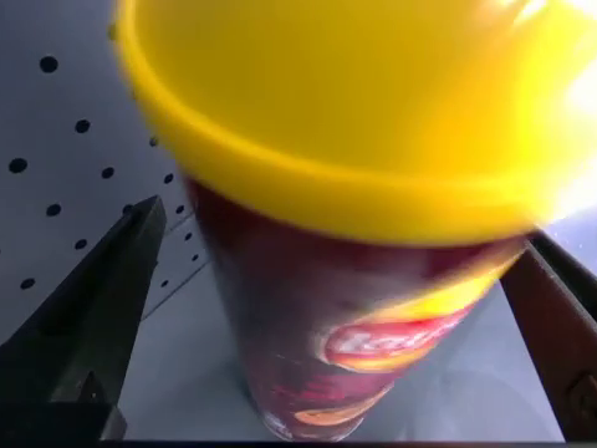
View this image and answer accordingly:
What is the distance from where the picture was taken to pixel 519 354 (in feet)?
0.739

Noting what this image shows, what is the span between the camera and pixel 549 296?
3.57 inches

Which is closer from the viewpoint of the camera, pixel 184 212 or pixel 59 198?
pixel 59 198

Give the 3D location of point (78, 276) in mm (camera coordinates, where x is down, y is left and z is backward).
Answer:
(12, 49, -90)

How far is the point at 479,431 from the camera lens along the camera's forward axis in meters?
0.202

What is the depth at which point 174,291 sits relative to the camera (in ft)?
0.831

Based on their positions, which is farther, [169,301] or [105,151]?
[169,301]

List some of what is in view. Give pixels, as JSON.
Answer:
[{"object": "can", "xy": [357, 310]}]

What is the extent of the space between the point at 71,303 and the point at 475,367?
21.0 cm

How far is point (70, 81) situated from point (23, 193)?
0.045 m

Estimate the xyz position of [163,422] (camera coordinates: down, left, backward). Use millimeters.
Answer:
(104, 70, -208)

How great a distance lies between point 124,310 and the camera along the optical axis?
0.096 m

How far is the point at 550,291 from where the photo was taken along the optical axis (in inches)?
3.55

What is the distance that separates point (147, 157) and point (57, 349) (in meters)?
0.127

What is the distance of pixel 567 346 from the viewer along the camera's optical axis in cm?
8.4

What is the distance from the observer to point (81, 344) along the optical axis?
0.248 feet

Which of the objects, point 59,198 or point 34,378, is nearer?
point 34,378
